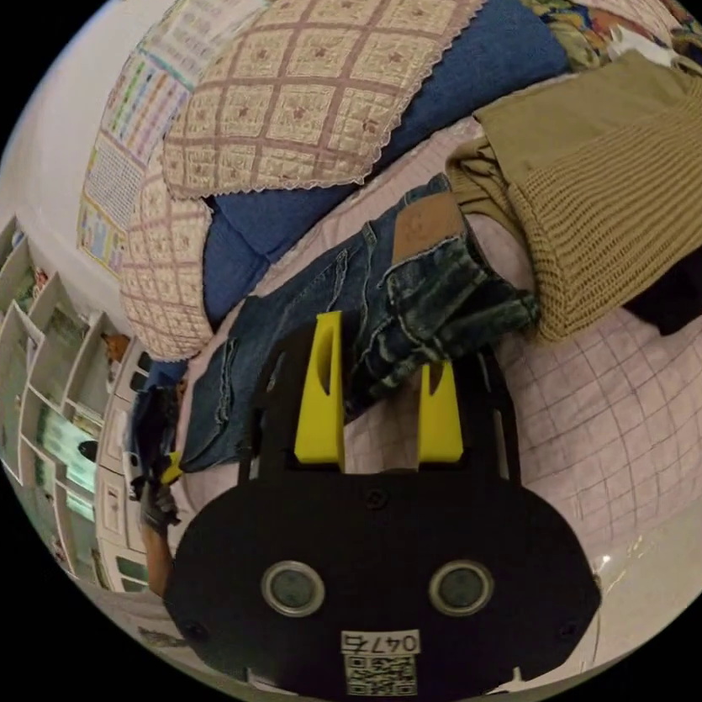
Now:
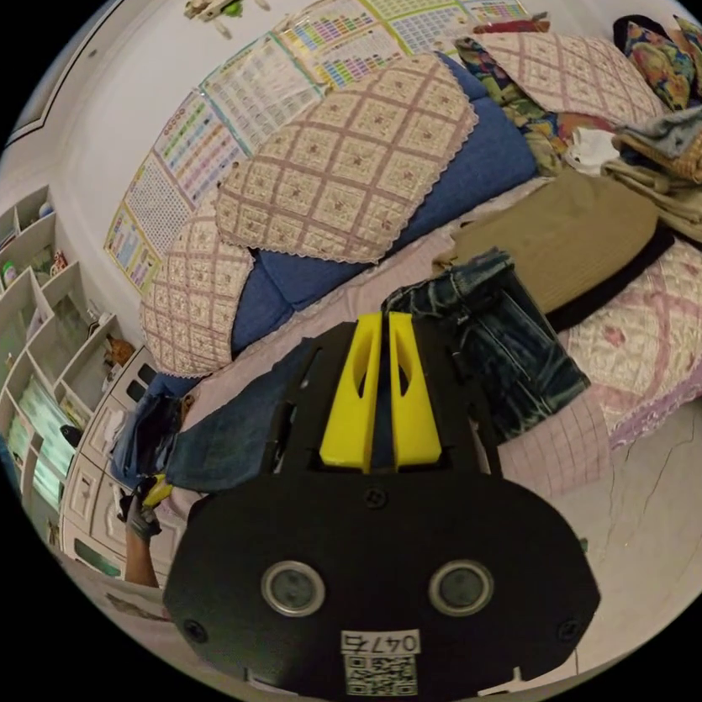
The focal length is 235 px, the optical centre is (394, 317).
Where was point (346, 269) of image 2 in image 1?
[321, 197]
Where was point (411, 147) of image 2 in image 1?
[396, 26]
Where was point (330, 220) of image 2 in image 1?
[290, 134]
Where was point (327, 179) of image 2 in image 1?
[281, 84]
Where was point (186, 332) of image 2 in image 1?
[162, 313]
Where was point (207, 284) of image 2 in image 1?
[167, 254]
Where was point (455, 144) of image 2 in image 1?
[459, 20]
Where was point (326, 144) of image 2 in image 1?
[277, 45]
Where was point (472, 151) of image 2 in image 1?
[484, 30]
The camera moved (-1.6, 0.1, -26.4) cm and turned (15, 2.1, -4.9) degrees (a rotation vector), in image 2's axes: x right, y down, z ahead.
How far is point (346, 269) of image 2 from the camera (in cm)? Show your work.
In image 1: (321, 197)
Lens distortion: too large to triangulate
Depth by eye ≈ 96.4 cm
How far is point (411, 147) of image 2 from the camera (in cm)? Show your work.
In image 1: (396, 26)
Lens distortion: too large to triangulate
Depth by eye ≈ 77.1 cm
